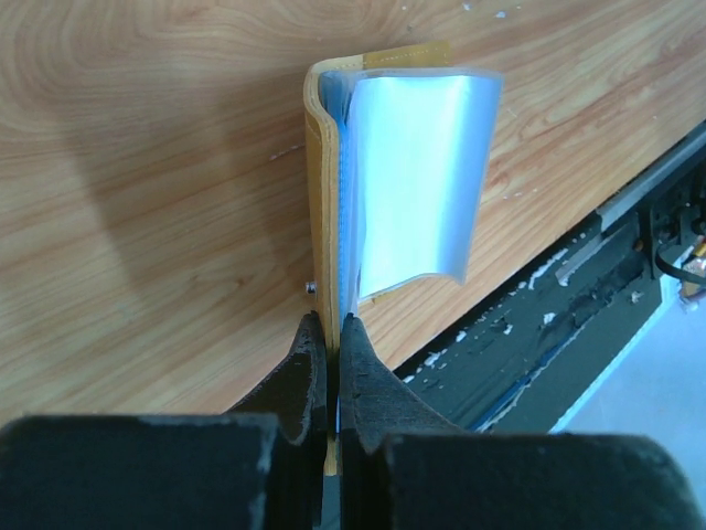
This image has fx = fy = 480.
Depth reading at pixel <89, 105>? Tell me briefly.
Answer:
The depth is 14.1 centimeters.
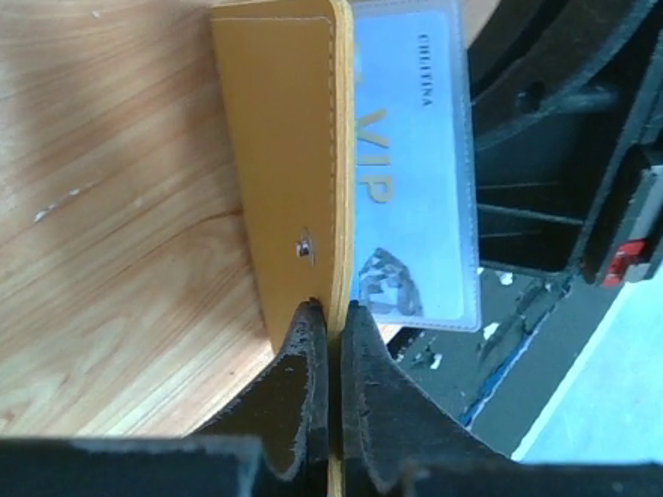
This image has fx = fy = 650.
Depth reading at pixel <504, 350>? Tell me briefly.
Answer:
The depth is 32.7 centimeters.
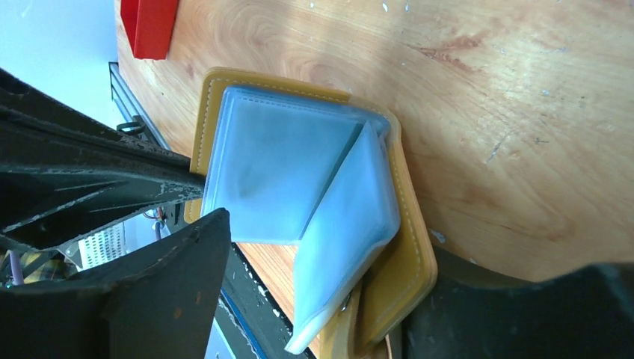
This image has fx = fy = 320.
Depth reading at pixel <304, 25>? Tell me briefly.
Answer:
The depth is 17.1 centimeters.
